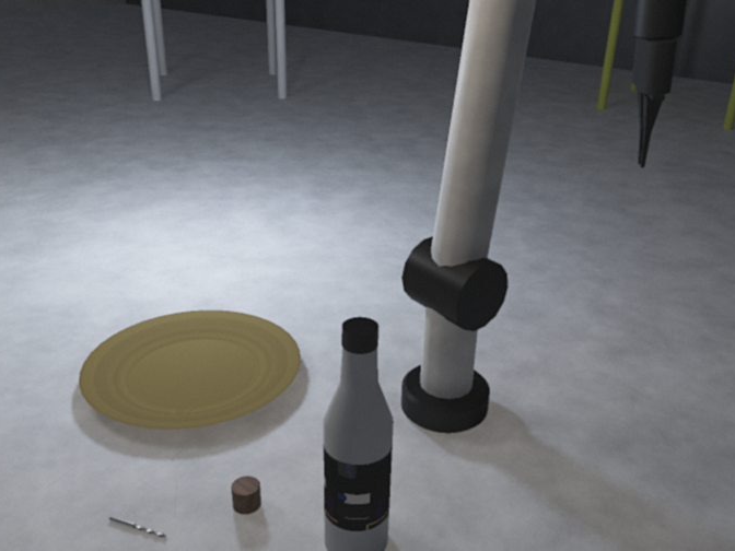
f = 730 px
From the camera, how far is the cylinder at pixel (246, 494)? In mm, please. Answer in JSON. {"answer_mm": 697}
Tell me if the plate at pixel (189, 368) is nearer to the camera than 2200 mm. Answer in JSON. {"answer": true}
The spot at (143, 307) and the bottle at pixel (358, 447): which of them is farther from the lens? Answer in JSON. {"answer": "spot at (143, 307)"}
Guess how far the spot at (307, 148) is from the lens. In mm, please. Answer in JSON. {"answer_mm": 1815}
Estimate the real-world distance between the plate at pixel (189, 368) and the cylinder at pixel (246, 494). In mm, please. Answer in JSON. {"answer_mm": 267}
